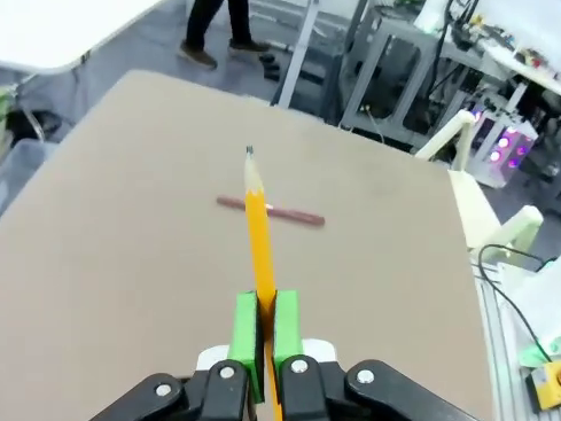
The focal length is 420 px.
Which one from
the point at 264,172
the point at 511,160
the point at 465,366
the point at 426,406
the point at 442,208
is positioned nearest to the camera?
the point at 426,406

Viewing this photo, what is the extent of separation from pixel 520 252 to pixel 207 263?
75.0 centimetres

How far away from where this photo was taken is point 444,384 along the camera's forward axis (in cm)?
41.3

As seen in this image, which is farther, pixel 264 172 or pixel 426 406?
pixel 264 172

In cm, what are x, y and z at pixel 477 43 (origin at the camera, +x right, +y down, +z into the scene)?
(108.9, -91.3, 198.1)

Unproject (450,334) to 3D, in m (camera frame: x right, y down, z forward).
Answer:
(0.208, 0.151, 0.465)

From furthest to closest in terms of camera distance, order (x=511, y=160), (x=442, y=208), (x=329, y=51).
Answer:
1. (x=511, y=160)
2. (x=329, y=51)
3. (x=442, y=208)

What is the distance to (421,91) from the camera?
93.59 inches

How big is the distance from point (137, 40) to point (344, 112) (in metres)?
1.57

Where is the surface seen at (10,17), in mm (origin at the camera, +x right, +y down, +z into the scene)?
(-597, -430, 717)

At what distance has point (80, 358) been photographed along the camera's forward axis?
1.074 ft

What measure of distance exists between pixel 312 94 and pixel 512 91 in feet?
4.26

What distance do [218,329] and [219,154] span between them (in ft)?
0.89

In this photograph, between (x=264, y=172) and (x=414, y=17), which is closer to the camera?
(x=264, y=172)

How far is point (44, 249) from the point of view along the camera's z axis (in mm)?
390

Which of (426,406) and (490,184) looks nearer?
(426,406)

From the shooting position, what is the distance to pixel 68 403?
29.5 centimetres

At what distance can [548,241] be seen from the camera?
93.66 inches

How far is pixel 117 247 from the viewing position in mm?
423

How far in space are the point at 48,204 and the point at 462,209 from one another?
959mm

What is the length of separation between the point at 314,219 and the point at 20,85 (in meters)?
1.86

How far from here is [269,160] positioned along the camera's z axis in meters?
0.60

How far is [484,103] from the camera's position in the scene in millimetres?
2245
